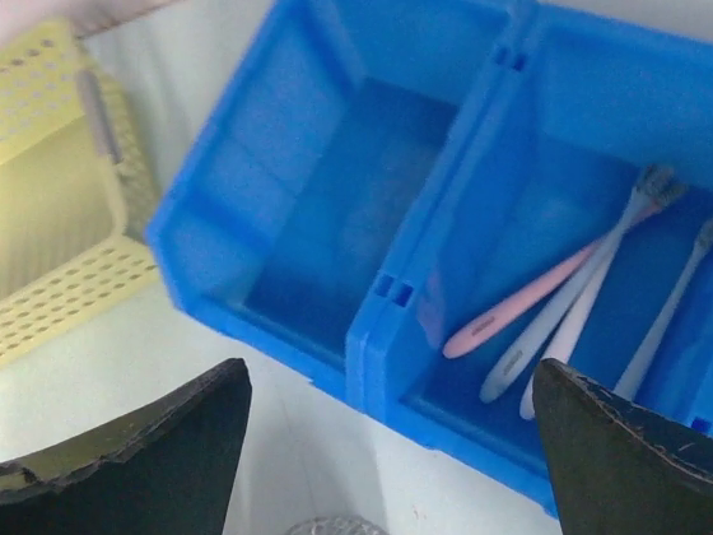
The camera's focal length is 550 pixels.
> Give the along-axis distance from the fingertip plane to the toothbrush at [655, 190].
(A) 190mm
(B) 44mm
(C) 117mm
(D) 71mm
A
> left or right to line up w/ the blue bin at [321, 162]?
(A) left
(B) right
A
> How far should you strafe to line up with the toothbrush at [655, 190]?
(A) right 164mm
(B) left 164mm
A
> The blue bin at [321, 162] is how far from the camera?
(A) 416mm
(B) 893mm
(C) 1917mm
A
